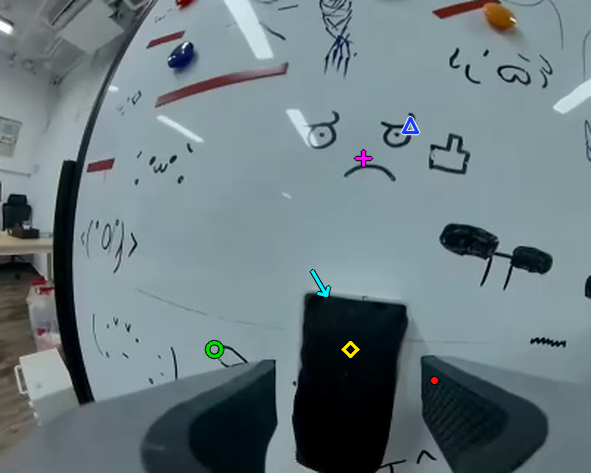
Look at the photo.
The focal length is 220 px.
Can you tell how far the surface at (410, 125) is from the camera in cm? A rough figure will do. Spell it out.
twelve centimetres
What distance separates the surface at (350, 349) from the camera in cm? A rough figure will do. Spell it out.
ten centimetres
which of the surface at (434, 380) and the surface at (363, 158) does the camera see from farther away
the surface at (363, 158)
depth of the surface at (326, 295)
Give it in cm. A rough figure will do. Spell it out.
thirteen centimetres
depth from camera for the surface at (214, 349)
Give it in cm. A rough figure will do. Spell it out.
fifteen centimetres
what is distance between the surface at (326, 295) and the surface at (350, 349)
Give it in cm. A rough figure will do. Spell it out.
four centimetres
